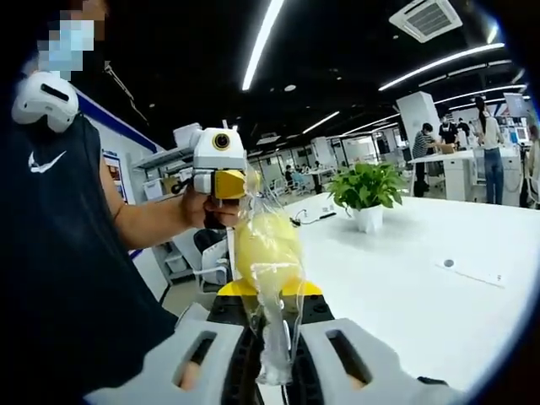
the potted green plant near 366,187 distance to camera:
65 cm
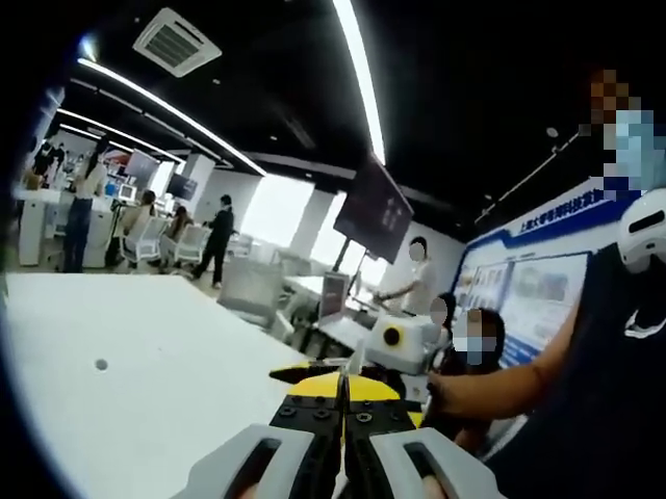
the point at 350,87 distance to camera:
183 cm
